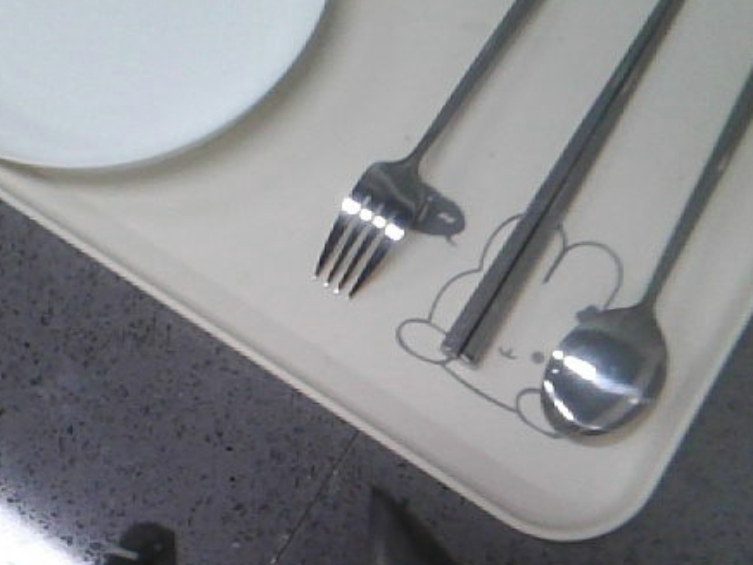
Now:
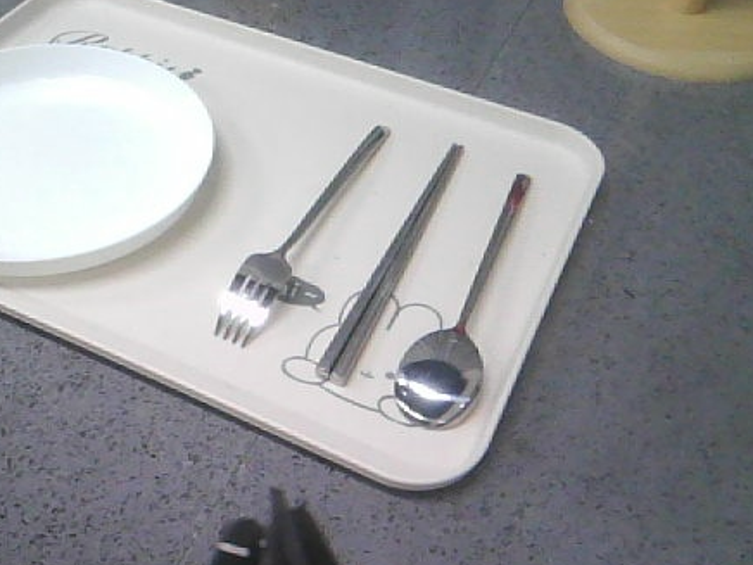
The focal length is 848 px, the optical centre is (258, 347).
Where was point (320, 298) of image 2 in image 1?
[459, 223]
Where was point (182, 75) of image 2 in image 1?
out of view
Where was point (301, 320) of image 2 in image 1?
[430, 259]
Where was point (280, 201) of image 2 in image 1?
[420, 49]
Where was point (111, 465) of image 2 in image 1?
[179, 457]
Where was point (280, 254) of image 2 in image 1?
[413, 162]
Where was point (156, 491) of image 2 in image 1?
[230, 498]
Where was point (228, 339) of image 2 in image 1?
[332, 285]
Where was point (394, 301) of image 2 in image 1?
[561, 236]
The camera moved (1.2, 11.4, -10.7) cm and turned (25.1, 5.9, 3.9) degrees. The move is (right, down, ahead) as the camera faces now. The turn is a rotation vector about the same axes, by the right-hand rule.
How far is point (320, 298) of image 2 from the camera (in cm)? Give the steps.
In image 1: (459, 223)
Lens distortion: small
With the camera's turn undone = (459, 223) rotated by (-25.1, -5.9, -3.9) degrees = (376, 591)
Disparity in y = 591 - 298 = 293 px
Pixels from centre = 591 - 347 = 244 px
Depth = (focal length · move down - pixels from centre · move ahead) / disparity = (848 · 11.4 - 244 · (-10.7)) / 293 = (9667.2 - (-2610.8)) / 293 = 12278 / 293 = 41.9 cm
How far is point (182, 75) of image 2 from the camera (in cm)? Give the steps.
In image 1: out of view, so can't triangulate
Estimated depth ≈ 53.3 cm
